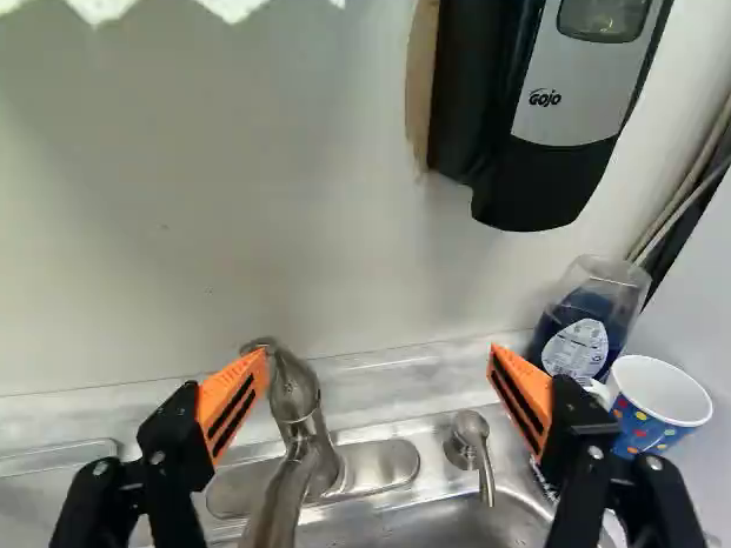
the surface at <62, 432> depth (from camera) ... 0.35 m.
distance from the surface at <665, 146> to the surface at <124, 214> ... 0.54 m.
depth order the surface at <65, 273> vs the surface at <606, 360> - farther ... The surface at <606, 360>.
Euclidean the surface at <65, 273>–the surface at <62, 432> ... 0.25 m.
